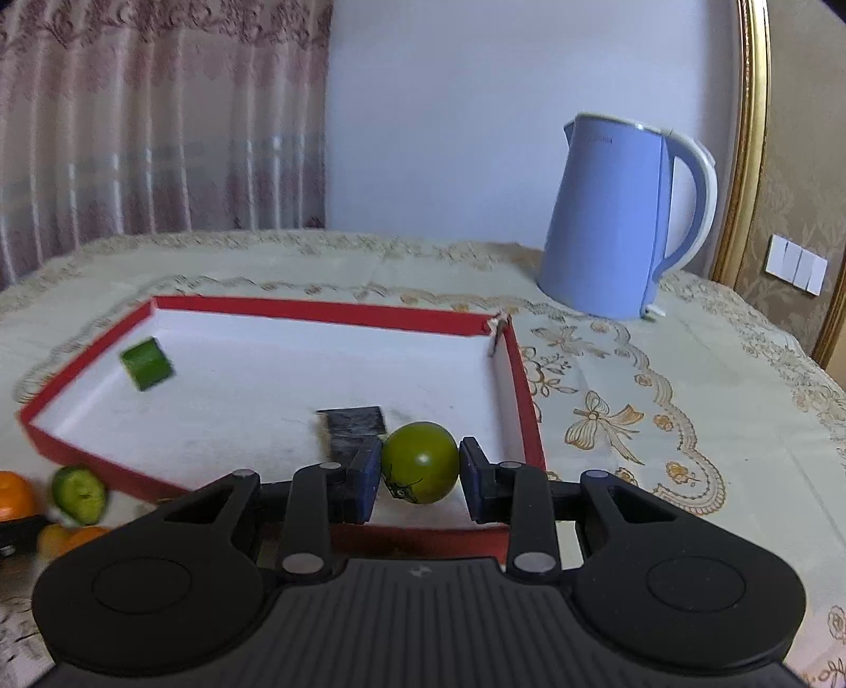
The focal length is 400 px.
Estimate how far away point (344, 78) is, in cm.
105.1
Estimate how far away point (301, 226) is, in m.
1.331
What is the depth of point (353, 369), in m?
0.285
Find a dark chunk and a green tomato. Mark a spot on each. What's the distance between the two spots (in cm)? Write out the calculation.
Dark chunk: pixel (353, 424), depth ≈ 19.1 cm
Green tomato: pixel (421, 462), depth ≈ 13.2 cm
Offset across the image ≈ 3.4 cm
Depth offset = 19.1 - 13.2 = 5.9 cm
Straight-line distance = sqrt(offset across the image^2 + depth offset^2) = sqrt(3.4^2 + 5.9^2) = 6.8 cm
